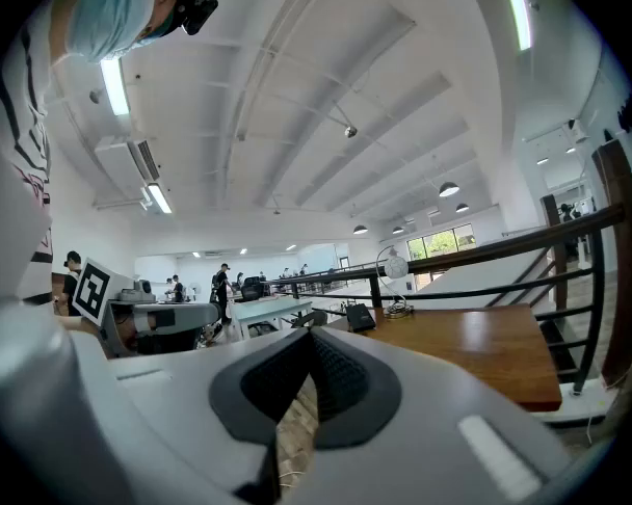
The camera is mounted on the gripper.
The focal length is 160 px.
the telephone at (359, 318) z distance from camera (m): 0.8
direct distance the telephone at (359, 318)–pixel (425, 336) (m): 0.4
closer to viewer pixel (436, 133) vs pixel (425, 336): pixel (425, 336)
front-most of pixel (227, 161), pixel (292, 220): pixel (227, 161)
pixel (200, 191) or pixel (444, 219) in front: pixel (200, 191)
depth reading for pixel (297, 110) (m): 2.2
